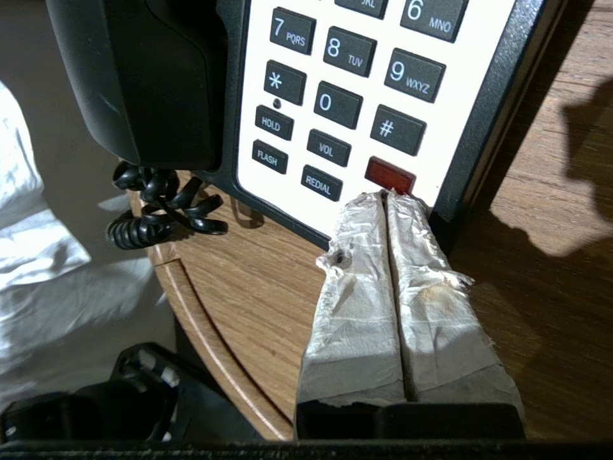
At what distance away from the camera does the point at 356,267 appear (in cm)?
9.1

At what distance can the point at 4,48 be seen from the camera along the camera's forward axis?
429 mm

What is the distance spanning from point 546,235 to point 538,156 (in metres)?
0.025

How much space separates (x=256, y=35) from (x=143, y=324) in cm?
65.1

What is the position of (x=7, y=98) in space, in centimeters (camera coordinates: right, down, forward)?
(-28.8, -12.7, 42.4)

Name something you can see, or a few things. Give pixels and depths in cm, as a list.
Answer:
- red key (389, 176): 11.6 cm

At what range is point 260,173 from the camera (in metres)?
0.144

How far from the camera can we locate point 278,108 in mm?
129

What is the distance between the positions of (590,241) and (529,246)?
0.058 ft

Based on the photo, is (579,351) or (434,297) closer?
(434,297)

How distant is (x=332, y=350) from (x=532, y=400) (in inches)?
4.39

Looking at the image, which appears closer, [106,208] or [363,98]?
[363,98]

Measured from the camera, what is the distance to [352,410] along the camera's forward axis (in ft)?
0.213

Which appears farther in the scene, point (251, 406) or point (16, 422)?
point (16, 422)

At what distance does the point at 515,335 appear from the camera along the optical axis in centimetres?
13.8

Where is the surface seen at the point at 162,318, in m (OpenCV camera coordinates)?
(-0.239, 0.149, 0.715)

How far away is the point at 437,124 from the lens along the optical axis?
0.335 ft

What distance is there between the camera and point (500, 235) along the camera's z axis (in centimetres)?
13.2
